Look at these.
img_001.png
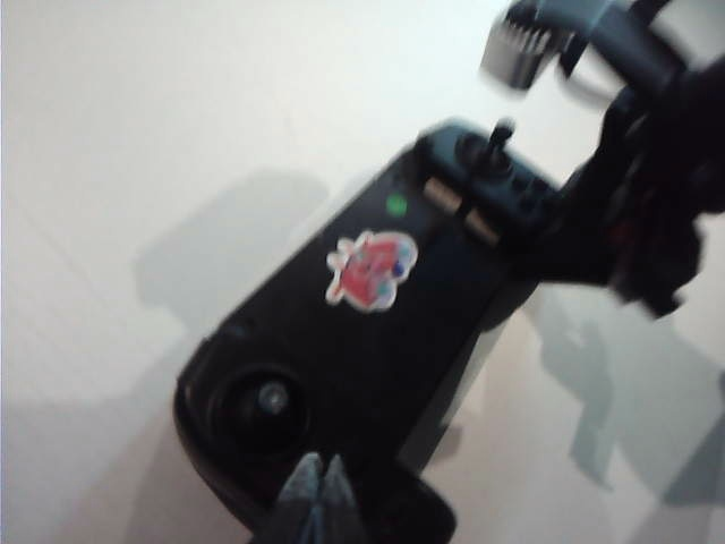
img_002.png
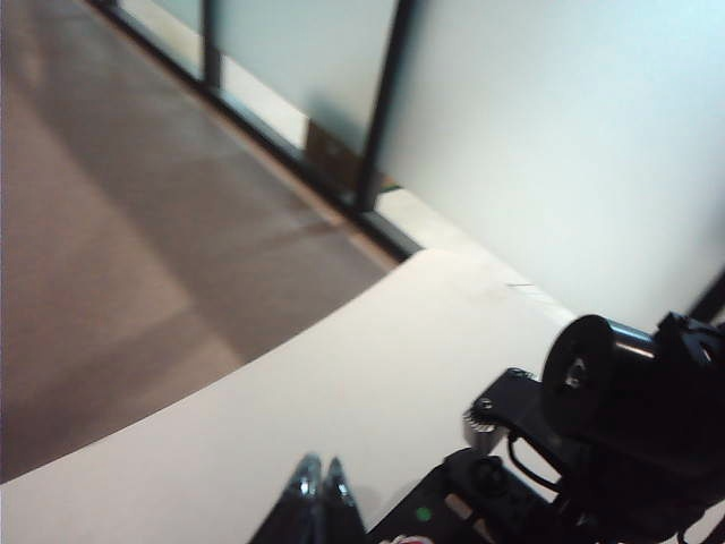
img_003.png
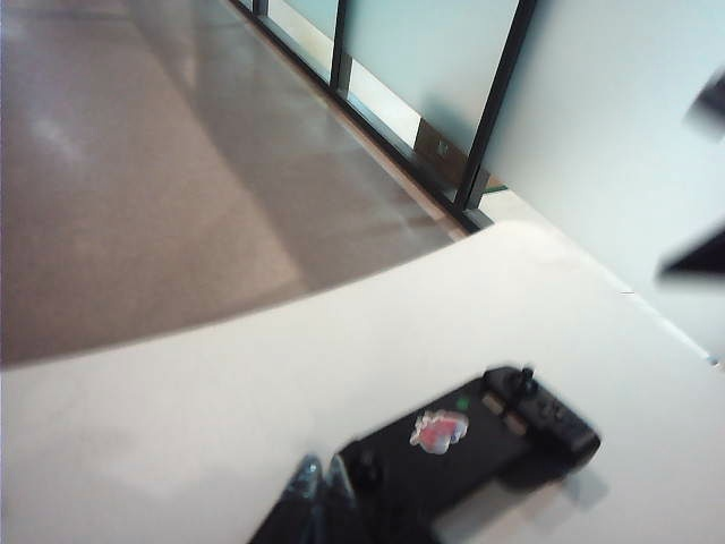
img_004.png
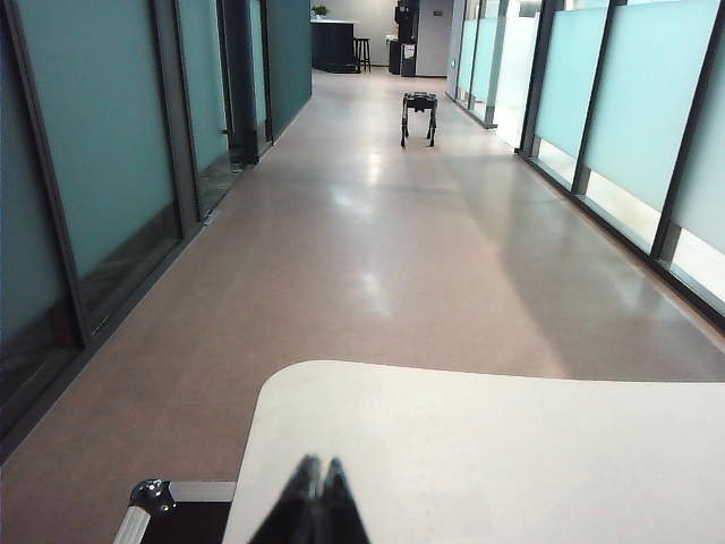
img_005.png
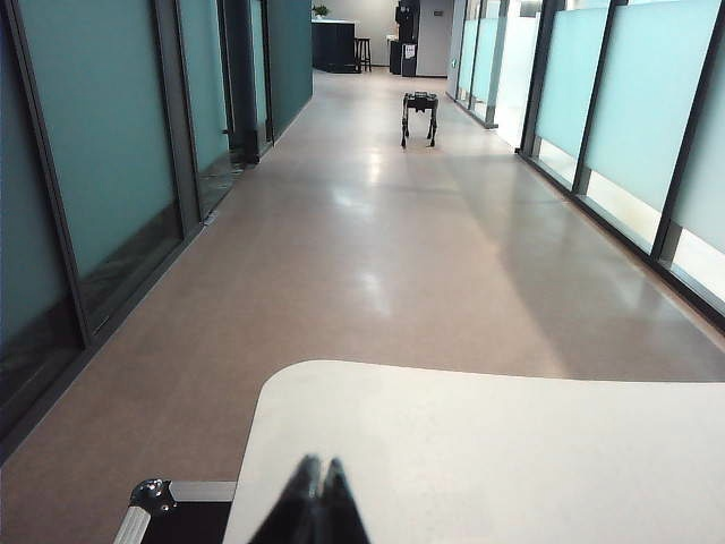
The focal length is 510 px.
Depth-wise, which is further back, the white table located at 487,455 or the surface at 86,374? surface at 86,374
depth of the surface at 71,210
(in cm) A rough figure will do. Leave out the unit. 172
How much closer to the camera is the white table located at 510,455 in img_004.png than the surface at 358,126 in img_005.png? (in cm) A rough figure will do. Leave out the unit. 539
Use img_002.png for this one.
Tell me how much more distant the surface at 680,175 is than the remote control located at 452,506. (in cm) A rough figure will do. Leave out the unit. 73
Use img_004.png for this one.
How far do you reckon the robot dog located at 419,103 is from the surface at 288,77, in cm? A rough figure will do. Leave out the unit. 140
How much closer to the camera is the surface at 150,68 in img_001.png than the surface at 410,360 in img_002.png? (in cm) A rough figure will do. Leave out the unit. 26
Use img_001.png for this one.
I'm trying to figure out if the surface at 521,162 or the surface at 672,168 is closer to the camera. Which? surface at 672,168
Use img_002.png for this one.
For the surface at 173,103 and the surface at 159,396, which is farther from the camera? surface at 173,103
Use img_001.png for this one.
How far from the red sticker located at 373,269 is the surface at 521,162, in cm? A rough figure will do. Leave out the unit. 11
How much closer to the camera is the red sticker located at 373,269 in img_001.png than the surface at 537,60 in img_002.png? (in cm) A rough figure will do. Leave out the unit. 104
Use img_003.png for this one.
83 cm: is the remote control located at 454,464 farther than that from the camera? nope
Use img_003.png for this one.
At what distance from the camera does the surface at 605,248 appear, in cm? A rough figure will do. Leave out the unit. 148
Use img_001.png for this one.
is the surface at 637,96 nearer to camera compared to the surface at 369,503 nope
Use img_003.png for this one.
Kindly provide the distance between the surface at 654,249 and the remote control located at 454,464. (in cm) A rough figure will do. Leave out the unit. 117
